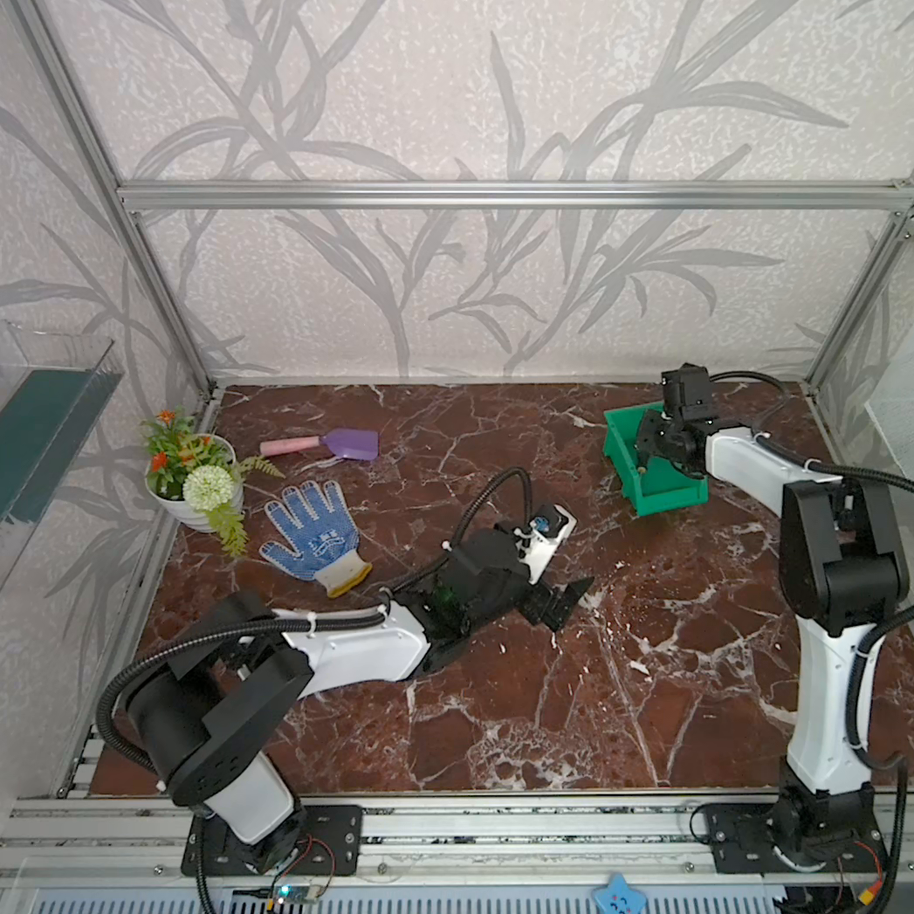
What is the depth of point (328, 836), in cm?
74.7
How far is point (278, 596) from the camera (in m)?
0.95
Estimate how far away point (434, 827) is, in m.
0.77
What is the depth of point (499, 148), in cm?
93.6
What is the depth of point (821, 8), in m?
0.80
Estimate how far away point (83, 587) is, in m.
0.92
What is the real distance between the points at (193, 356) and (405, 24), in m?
0.69
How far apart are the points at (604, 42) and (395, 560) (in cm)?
77.7
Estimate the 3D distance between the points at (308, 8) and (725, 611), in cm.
98.6
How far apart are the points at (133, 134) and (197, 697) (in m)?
0.81
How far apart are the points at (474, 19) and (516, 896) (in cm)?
104.4
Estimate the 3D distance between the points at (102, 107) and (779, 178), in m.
0.97
